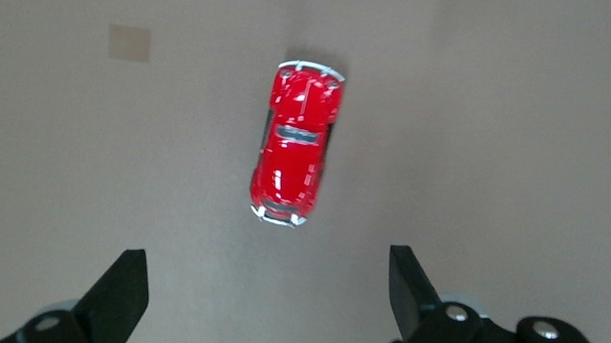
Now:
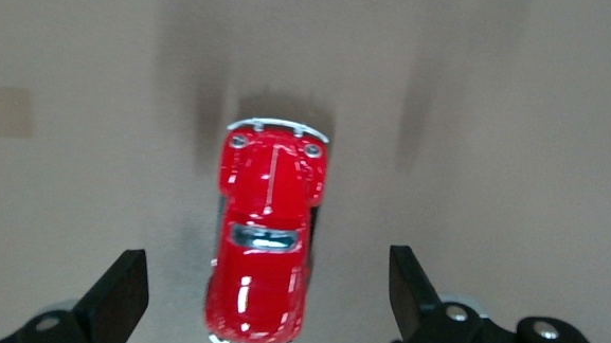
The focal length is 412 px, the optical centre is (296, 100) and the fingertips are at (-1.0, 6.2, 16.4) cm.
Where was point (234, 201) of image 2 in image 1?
[279, 113]
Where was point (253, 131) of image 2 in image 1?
[295, 70]
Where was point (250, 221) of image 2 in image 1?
[288, 125]
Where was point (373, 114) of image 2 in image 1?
[376, 66]
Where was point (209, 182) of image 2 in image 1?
[261, 104]
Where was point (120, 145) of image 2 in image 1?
[206, 73]
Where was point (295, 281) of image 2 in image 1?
[312, 171]
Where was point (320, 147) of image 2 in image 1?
[338, 84]
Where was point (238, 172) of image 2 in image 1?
[283, 95]
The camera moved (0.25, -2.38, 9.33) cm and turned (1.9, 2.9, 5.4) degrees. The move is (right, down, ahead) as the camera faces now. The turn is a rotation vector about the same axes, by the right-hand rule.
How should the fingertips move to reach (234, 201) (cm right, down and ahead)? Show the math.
Same point in image 1: (279, 113)
Lens distortion: small
Corrected for the turn = (279, 113) rotated by (-1.9, -2.9, -5.4) degrees = (260, 129)
Parallax in y = 129 − 201 = -72 px
Pixels from centre = 129 − 100 = 29 px
Depth = (focal length × move down − pixels from centre × move ahead) ÷ parallax = (412 × (-2.38) − 29 × 9.33) ÷ (-72) = (-980.56 − 270.57) ÷ (-72) = -1251.13 ÷ (-72) = 17.4 cm
Right of the camera = (x − centre x) × depth ÷ focal length = (234 − 296) × 17.4 ÷ 412 = -2.6 cm
Down from the camera = (y − centre y) × depth ÷ focal length = (201 − 100) × 17.4 ÷ 412 = 4.3 cm
Offset = (right, down, depth) − fingertips = (-2.6, 4.3, 17.4) − (-1.0, 6.2, 16.4) = (-1.6, -1.9, 1.0) cm
Between the fingers? no
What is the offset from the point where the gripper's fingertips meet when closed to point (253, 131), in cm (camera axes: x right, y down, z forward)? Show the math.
Same point in image 1: (295, 70)
Lens distortion: small
Corrected for the turn = (295, 70) rotated by (-1.9, -2.9, -5.4) degrees = (272, 85)
Parallax in y = 85 − 131 = -46 px
Pixels from centre = 85 − 100 = -15 px
Depth = (focal length × move down − pixels from centre × move ahead) ÷ parallax = (412 × (-2.38) − (-15) × 9.33) ÷ (-46) = (-980.56 − (-139.95)) ÷ (-46) = -840.61 ÷ (-46) = 18.3 cm
Right of the camera = (x − centre x) × depth ÷ focal length = (253 − 296) × 18.3 ÷ 412 = -1.9 cm
Down from the camera = (y − centre y) × depth ÷ focal length = (131 − 100) × 18.3 ÷ 412 = 1.4 cm
Offset = (right, down, depth) − fingertips = (-1.9, 1.4, 18.3) − (-1.0, 6.2, 16.4) = (-0.9, -4.8, 1.9) cm
Between the fingers? no
